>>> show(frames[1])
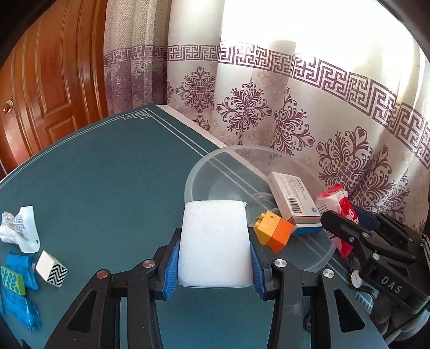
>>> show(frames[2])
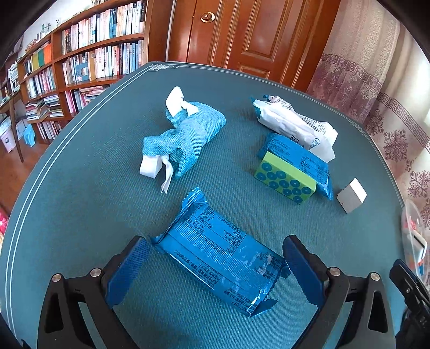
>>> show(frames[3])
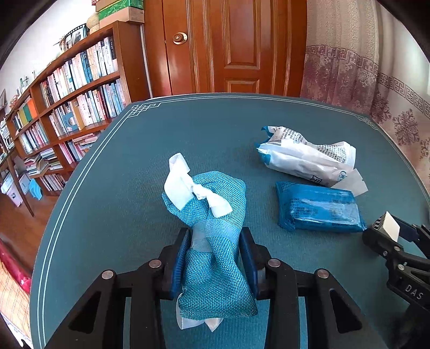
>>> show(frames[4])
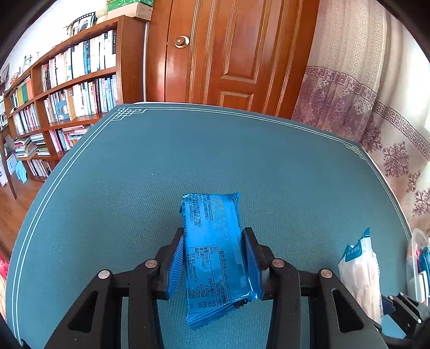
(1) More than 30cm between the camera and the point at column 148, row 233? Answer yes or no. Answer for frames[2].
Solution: No.
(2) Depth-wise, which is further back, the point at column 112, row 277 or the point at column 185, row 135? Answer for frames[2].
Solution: point at column 185, row 135
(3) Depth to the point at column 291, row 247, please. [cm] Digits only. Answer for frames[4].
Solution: 15.7
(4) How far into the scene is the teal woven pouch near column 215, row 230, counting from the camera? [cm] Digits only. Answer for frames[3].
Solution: 9.3
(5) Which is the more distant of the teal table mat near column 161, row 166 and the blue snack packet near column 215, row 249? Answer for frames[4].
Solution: teal table mat
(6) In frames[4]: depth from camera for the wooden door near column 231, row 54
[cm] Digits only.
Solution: 61.3
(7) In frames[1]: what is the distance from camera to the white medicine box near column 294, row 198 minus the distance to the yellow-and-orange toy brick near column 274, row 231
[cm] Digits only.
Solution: 4.1
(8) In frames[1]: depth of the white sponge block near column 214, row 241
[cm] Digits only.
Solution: 9.5
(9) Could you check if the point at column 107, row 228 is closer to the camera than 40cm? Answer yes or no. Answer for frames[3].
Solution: Yes.
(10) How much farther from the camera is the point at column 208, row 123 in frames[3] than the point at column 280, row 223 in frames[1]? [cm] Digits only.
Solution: 8.8
